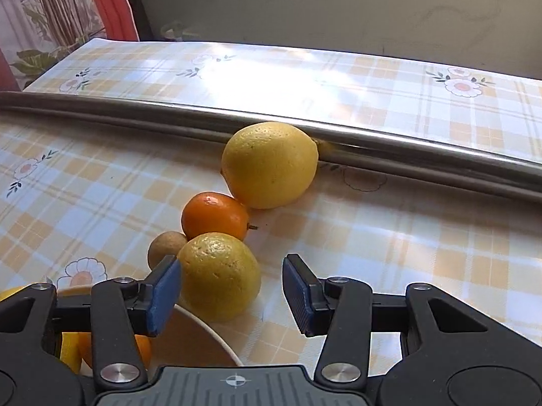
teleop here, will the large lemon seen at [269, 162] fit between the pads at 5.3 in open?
yes

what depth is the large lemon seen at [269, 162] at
Roughly 9 in from the viewpoint.

